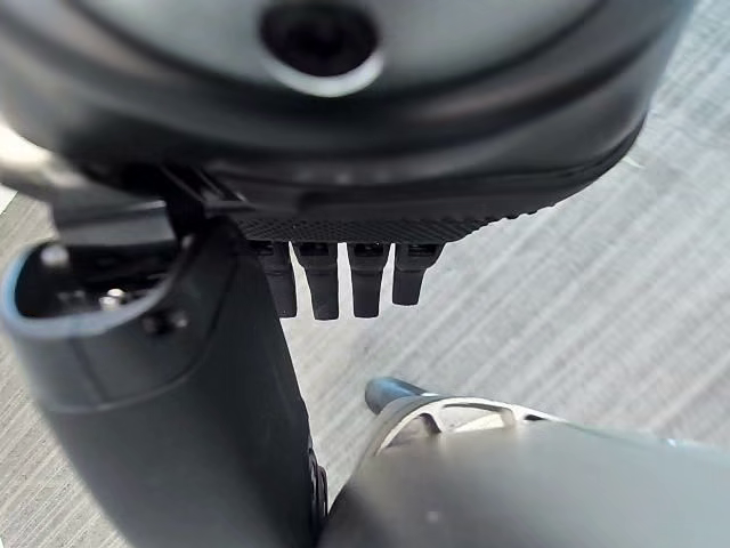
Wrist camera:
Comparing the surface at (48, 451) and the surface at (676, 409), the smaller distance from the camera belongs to the surface at (676, 409).
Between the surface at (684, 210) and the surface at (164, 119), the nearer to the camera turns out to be the surface at (164, 119).
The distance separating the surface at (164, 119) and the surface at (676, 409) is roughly 23.2 inches.
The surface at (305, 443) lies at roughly 3.5 inches from the camera.
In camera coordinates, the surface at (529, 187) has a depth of 2.8 inches.
